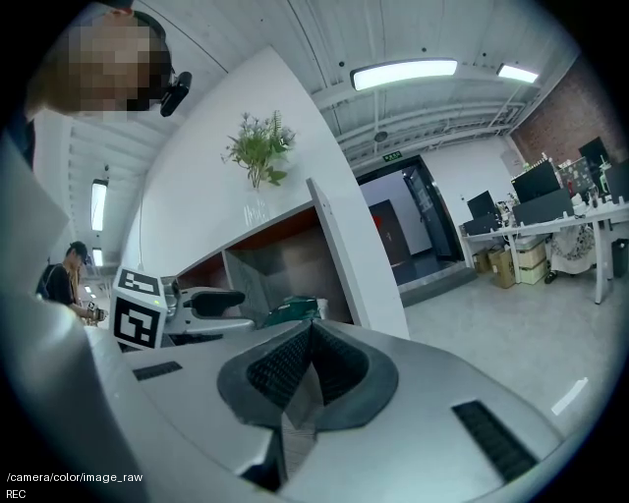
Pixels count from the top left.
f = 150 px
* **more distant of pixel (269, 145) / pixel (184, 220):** pixel (184, 220)
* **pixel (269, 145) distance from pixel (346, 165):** 21.2 centimetres
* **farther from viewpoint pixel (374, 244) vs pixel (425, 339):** pixel (425, 339)
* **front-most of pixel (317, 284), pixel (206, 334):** pixel (206, 334)
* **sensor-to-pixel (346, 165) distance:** 38.0 centimetres
